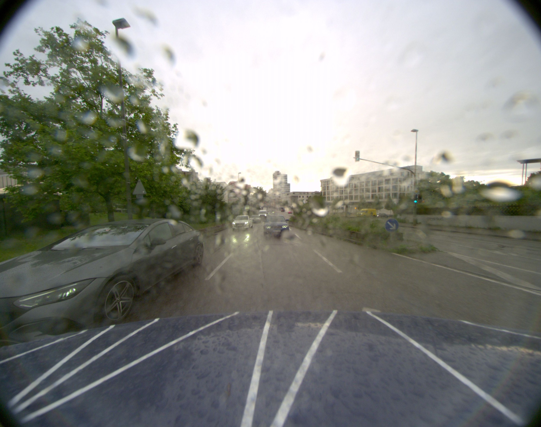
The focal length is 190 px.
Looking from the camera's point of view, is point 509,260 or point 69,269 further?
point 509,260

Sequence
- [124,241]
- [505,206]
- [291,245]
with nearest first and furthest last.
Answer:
[124,241] < [291,245] < [505,206]

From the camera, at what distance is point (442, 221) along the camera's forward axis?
17.4m

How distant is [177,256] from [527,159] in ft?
285

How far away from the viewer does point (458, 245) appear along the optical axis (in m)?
8.68

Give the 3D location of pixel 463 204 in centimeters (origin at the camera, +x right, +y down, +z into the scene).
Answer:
(1811, -108, 1789)

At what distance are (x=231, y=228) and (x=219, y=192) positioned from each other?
5246mm

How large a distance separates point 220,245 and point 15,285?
8093 millimetres

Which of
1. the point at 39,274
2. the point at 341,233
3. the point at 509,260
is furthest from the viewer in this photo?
the point at 341,233

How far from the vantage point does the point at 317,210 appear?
20.9m

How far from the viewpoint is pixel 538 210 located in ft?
35.6

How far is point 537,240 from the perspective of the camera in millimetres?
9385

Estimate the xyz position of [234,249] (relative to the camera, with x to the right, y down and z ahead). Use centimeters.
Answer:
(-176, 159, 905)

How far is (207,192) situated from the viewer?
22682 millimetres

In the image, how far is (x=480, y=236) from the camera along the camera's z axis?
11.6m

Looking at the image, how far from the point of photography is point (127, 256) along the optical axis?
3.22 meters

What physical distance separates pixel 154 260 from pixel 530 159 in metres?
87.2

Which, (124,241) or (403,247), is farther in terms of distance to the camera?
(403,247)

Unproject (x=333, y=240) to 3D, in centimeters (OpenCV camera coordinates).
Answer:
(348, 140, 1059)

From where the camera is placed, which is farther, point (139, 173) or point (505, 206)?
point (505, 206)

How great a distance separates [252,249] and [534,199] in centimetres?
1772

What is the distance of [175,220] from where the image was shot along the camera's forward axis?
18.0 metres

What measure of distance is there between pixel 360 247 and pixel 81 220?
3307 cm
